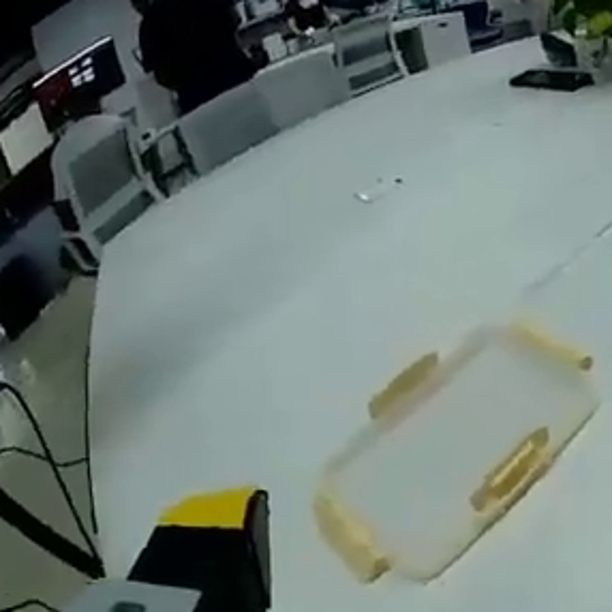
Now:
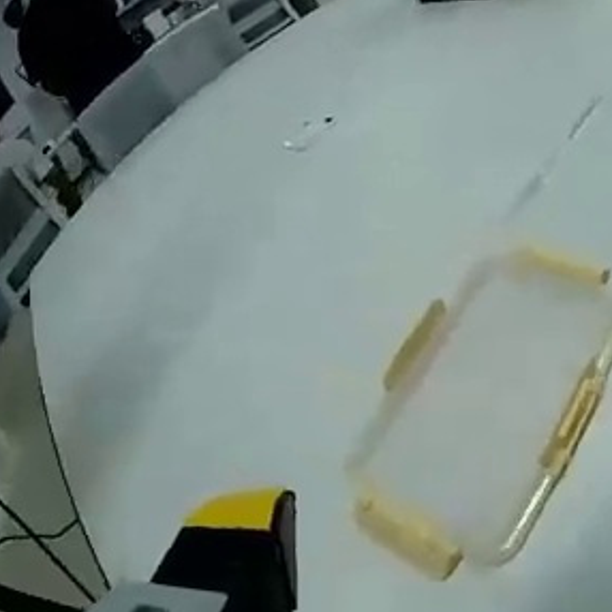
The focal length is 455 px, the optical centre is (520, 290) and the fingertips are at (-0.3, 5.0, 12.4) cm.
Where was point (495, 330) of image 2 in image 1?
[477, 389]
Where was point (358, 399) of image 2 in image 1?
[348, 419]
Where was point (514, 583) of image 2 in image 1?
[432, 599]
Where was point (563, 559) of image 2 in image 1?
[475, 592]
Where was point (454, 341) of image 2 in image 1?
[443, 394]
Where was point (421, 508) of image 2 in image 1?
[368, 519]
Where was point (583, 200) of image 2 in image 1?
[591, 292]
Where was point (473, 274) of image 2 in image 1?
[472, 340]
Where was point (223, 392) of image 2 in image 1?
[239, 392]
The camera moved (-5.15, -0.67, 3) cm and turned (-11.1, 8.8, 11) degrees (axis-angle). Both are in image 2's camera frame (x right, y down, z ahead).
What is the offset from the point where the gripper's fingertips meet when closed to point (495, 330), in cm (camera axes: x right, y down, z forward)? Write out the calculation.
Same point in image 1: (477, 389)
Lens distortion: small
Without the rotation = (477, 389) rotated by (11.1, -8.8, -11) degrees = (419, 314)
Shift in x = 419 − 495 = -76 px
Pixels from centre = 419 − 520 = -101 px
Depth = (focal length × move right − pixels from centre × move ahead) / shift = (455 × (-5.15) − (-101) × 3) / (-76) = (-2343.25 − (-303)) / (-76) = -2040.25 / (-76) = 26.8 cm
Right of the camera = (x − centre x) × depth / focal length = (495 − 520) × 26.8 / 455 = -1.5 cm
Down from the camera = (y − centre y) × depth / focal length = (330 − 290) × 26.8 / 455 = 2.4 cm
From the fingertips = (right, down, depth) − fingertips = (-1.5, 2.4, 26.8) − (-0.3, 5.0, 12.4) = (-1.2, -2.6, 14.4) cm
If I closed now, would that point be between the fingertips? no
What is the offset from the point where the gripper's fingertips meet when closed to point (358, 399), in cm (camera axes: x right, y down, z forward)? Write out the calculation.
Same point in image 1: (348, 419)
Lens distortion: large, but it has little effect on this depth
Without the rotation = (348, 419) rotated by (11.1, -8.8, -11) degrees = (293, 371)
Shift in x = 293 − 358 = -65 px
Pixels from centre = 293 − 520 = -227 px
Depth = (focal length × move right − pixels from centre × move ahead) / shift = (455 × (-5.15) − (-227) × 3) / (-65) = (-2343.25 − (-681)) / (-65) = -1662.25 / (-65) = 25.6 cm
Right of the camera ≈ -9.7 cm
Down from the camera ≈ 6.5 cm
From the fingertips = (right, down, depth) − fingertips = (-9.7, 6.5, 25.6) − (-0.3, 5.0, 12.4) = (-9.4, 1.5, 13.2) cm
If I closed now, would that point be between the fingertips? no
